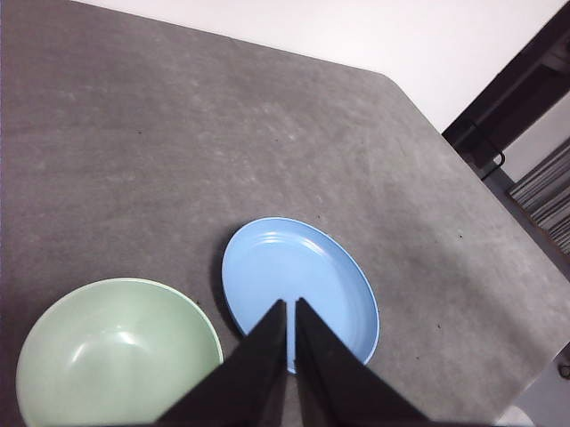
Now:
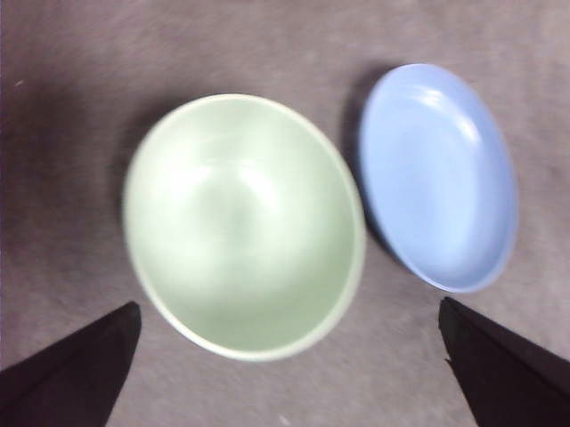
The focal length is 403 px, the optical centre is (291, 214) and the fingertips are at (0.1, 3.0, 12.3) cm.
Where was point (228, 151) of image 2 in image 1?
[99, 325]
